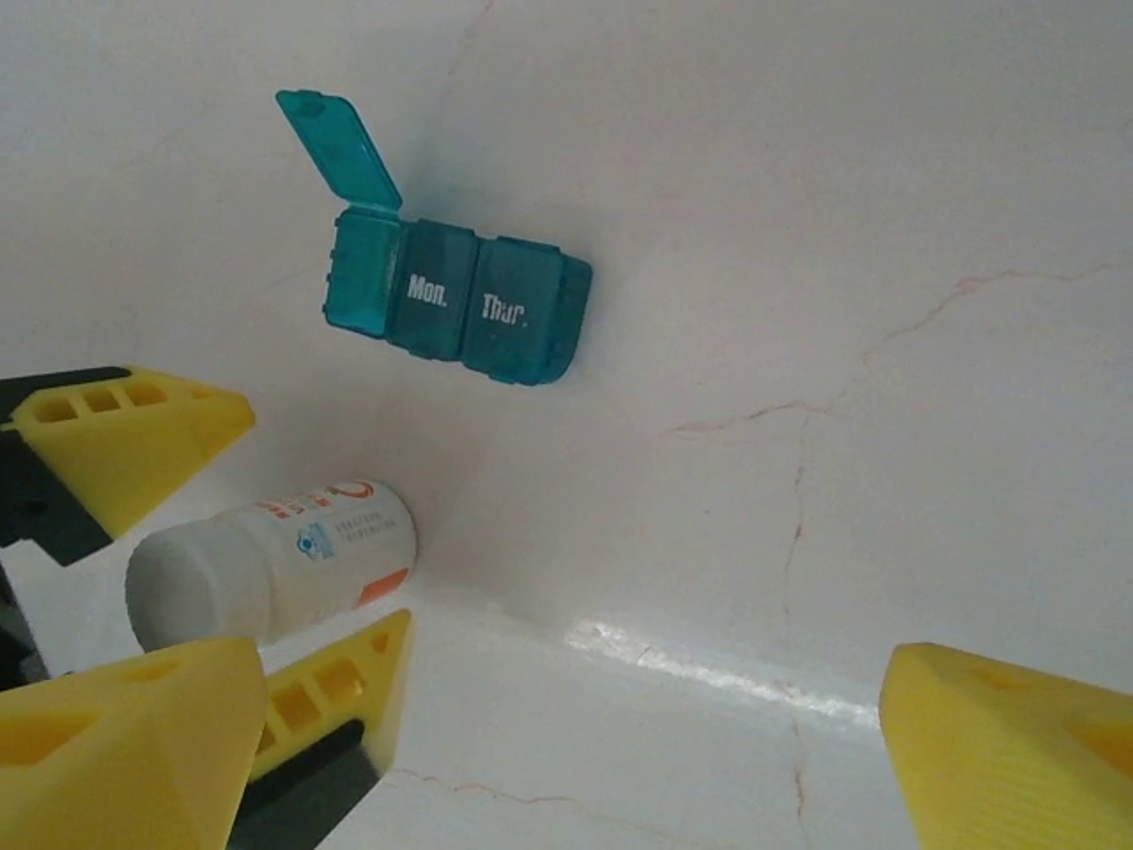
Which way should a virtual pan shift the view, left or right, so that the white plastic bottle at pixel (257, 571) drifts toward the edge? right
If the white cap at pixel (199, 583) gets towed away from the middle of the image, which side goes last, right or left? right
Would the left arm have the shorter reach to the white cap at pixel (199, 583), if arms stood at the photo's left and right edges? yes
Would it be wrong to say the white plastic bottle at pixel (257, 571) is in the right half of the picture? yes
